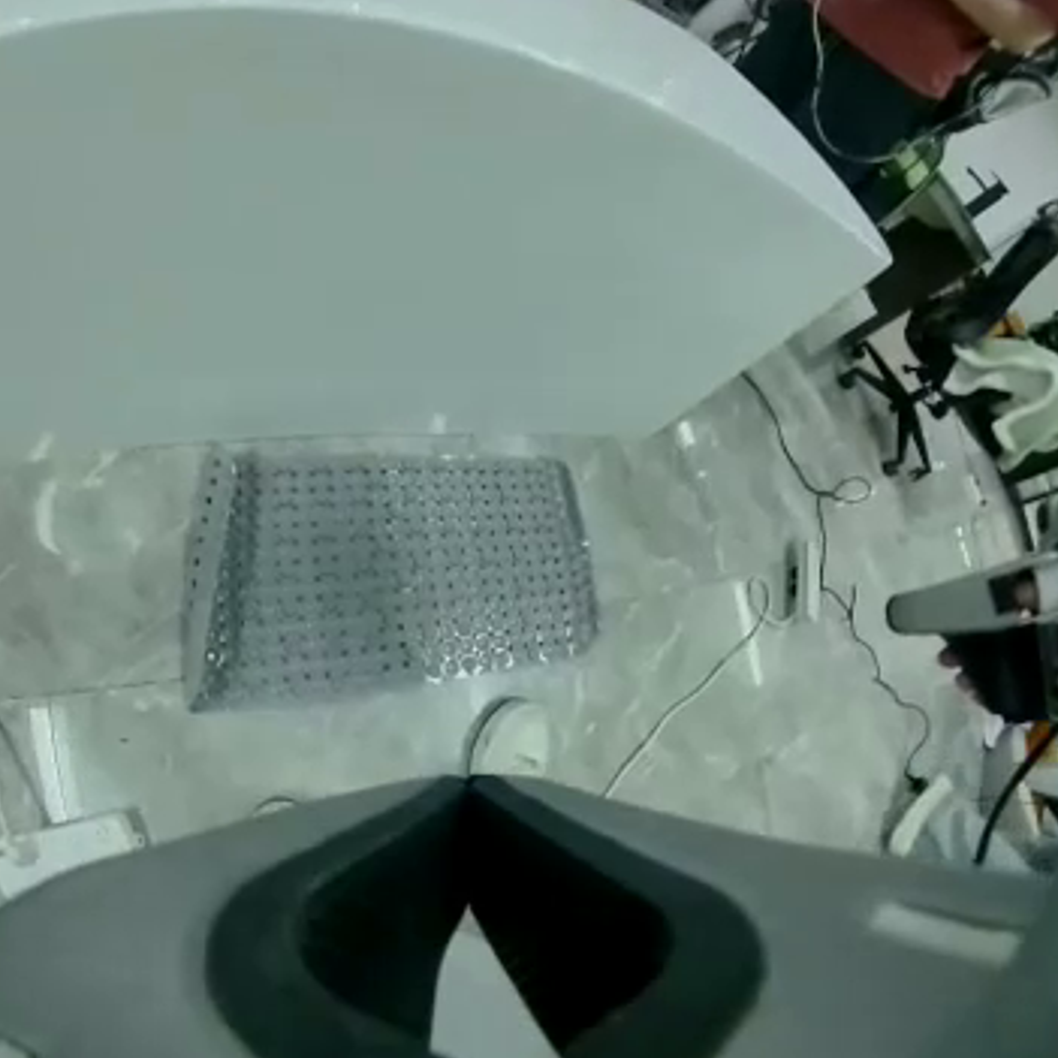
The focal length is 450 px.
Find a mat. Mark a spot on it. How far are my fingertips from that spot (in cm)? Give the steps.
Where the fingertips would meet: at (498, 774), depth: about 11.0 cm
Mat: at (390, 565), depth: about 66.8 cm
Forward = object depth - fingertip depth = 66.8 - 11.0 = 55.8 cm
Right of the fingertips: about -12.2 cm
Down from the fingertips: about -5.3 cm
Distance = sqrt(forward^2 + right^2 + down^2) = sqrt(55.8^2 + (-12.2)^2 + (-5.3)^2) = 57.4 cm
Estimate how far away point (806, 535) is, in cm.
107.4
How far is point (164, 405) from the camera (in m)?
0.513
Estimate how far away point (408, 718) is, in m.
0.626
